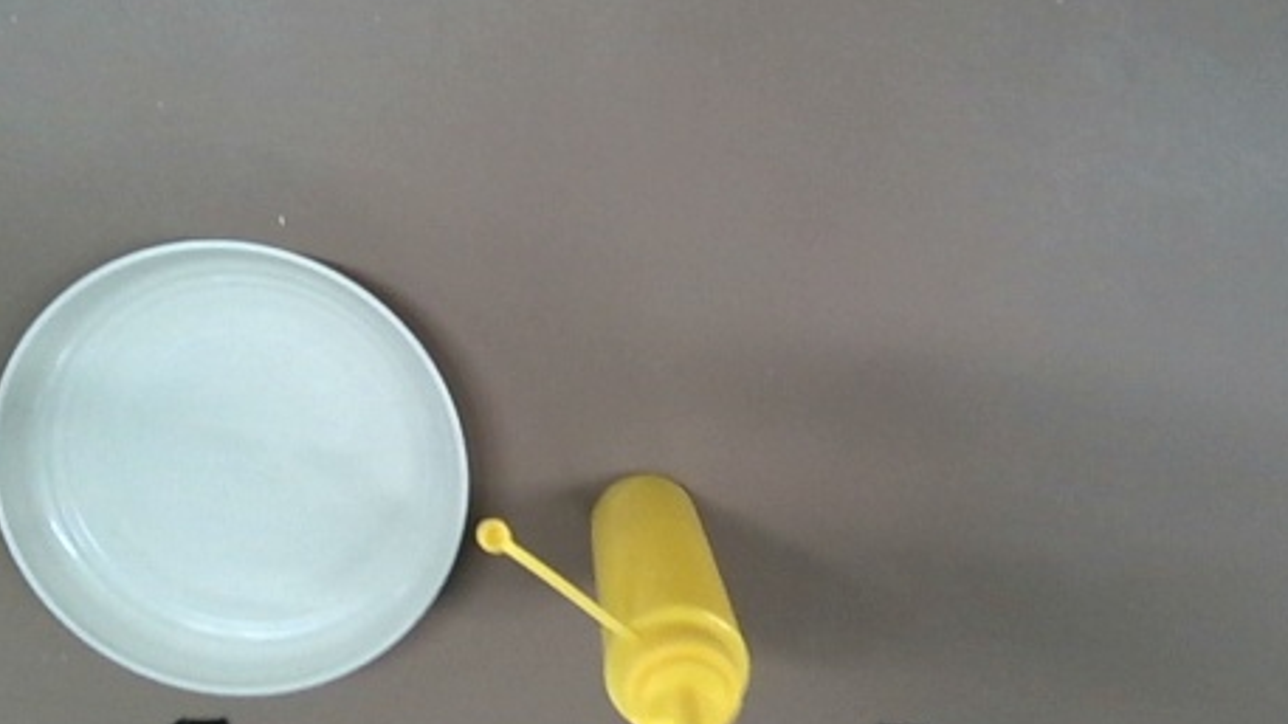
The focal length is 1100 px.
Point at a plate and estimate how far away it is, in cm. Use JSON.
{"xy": [229, 449], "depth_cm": 47.2}
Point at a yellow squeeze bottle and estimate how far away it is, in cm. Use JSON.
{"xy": [675, 652], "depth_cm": 34.5}
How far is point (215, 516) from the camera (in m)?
0.477
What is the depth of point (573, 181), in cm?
46.1
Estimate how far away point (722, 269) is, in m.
0.471
